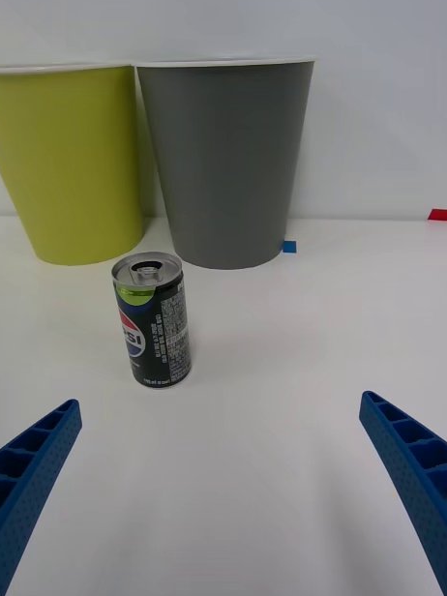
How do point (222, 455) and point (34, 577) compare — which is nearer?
point (34, 577)

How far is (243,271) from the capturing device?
480mm

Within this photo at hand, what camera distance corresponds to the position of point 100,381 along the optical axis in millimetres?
322

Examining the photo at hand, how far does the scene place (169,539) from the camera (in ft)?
0.708

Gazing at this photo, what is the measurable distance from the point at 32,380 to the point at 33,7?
493 millimetres

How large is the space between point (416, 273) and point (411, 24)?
0.308 meters

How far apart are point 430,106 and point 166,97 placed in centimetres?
37.2

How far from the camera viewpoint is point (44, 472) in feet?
0.359

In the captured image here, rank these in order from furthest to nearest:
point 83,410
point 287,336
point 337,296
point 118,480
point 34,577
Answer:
point 337,296
point 287,336
point 83,410
point 118,480
point 34,577

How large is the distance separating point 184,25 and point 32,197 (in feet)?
0.981

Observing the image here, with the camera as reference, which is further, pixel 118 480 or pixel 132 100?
pixel 132 100

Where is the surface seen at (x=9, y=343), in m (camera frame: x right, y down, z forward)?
(-0.209, 0.045, 0.365)

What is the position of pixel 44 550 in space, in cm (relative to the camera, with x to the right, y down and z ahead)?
(-10.2, 14.3, 21.2)

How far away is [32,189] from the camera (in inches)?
17.22

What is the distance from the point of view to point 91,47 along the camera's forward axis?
1.685 ft

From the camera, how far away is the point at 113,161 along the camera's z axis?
45.1cm

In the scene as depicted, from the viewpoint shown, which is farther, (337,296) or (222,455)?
(337,296)

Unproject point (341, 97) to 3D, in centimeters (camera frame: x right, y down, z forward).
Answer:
(16.1, -27.6, 52.0)

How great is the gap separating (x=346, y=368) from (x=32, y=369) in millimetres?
278

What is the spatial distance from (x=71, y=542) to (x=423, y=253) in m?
0.503

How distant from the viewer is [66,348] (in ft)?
1.176

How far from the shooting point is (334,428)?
0.278 meters

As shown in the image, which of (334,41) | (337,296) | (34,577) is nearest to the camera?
(34,577)
